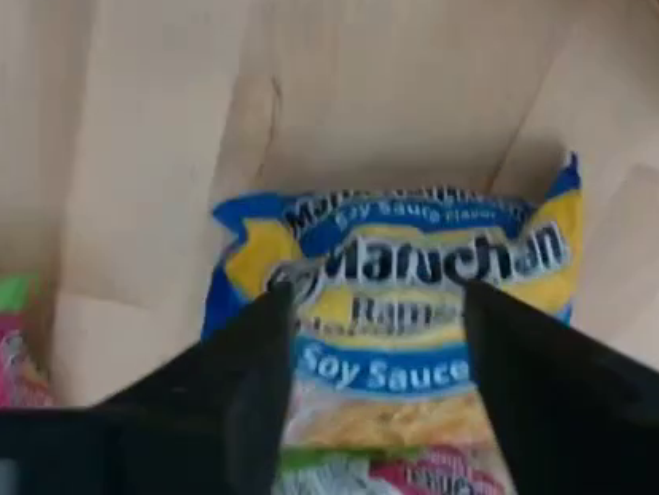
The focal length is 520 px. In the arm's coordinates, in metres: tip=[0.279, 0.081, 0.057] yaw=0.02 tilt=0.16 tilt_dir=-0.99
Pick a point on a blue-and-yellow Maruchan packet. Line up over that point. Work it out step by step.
Blue-and-yellow Maruchan packet: at (378, 253)
Spot straight below the gripper: (365, 216)
Offset right in the image ≈ 0.002 m
Offset up in the image ≈ -0.006 m
Image right, in the arm's axes = (cos(yaw), sin(yaw)) = (cos(0.02), sin(0.02)) = (1.000, 0.020)
Image up, in the arm's axes = (-sin(yaw), cos(yaw)) = (-0.020, 1.000)
Move = offset right × image right + offset up × image up = 0.002 × (1.000, 0.020) + (-0.006) × (-0.020, 1.000) = (0.002, -0.006) m
New position = tip + move = (0.279, 0.081) + (0.002, -0.006) = (0.281, 0.075) m
Distance to move = √(0.002² + (-0.006)²) = 0.006 m
Lined up already (within 0.02 m)? 0.006 < 0.02, so yes
